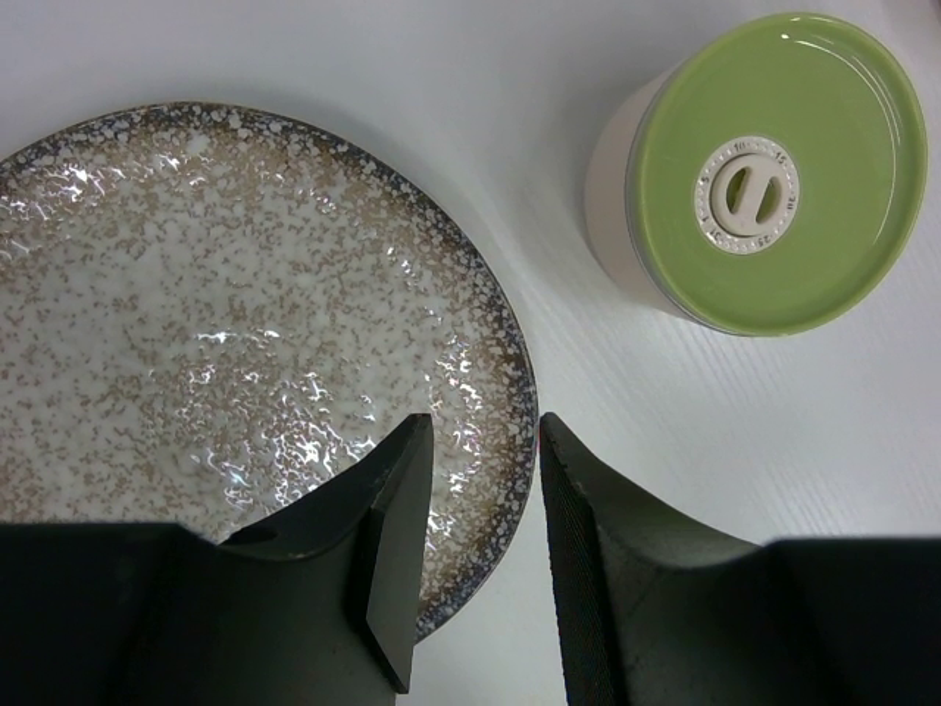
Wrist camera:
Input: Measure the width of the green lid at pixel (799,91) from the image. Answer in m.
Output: 0.116 m
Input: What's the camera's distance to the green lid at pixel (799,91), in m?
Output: 0.205 m
